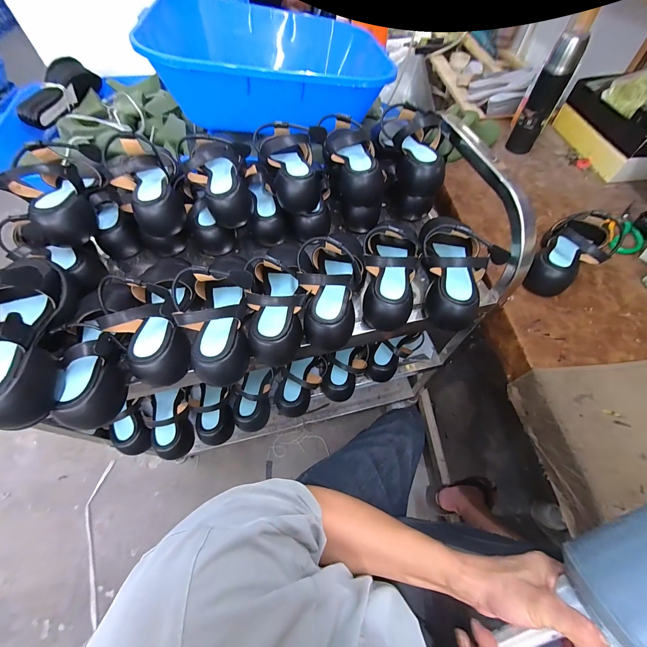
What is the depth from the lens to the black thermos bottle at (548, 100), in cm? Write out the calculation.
Edge pixels: (579, 31), (513, 153)
Real span across the line of sight ≈ 35.4 cm
Span in pixels = √((579 − 513)² + (153 − 31)²) = 139 px
Focal length ≈ 290 px
Depth = focal length × real span / span in pixels = 290 × 35.4 / 139 = 73.9 cm
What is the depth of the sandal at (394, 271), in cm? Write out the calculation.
Edge pixels: (391, 224), (387, 331)
Real span across the line of sight ≈ 18.1 cm
Span in pixels = √((391 − 387)² + (331 − 224)²) = 107 px
Depth = focal length × real span / span in pixels = 290 × 18.1 / 107 = 49.1 cm
